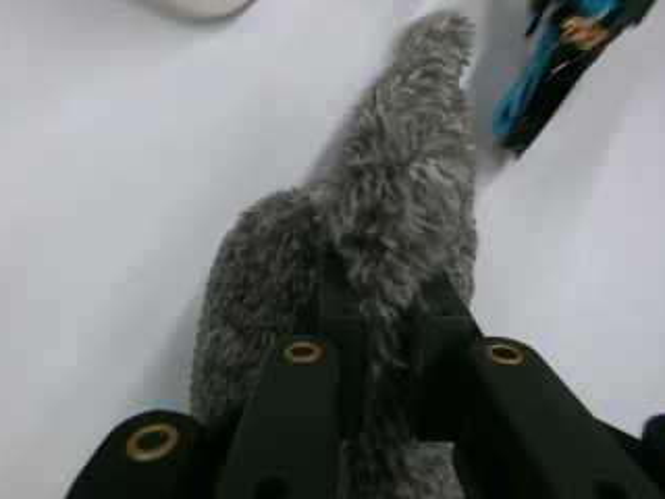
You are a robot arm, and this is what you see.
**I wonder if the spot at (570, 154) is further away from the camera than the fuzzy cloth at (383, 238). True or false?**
True

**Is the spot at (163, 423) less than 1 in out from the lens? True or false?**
False

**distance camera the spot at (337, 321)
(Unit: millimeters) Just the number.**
84

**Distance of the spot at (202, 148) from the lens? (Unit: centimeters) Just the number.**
23.9

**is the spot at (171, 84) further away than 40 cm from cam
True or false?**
False

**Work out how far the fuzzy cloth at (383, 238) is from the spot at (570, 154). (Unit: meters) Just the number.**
0.206

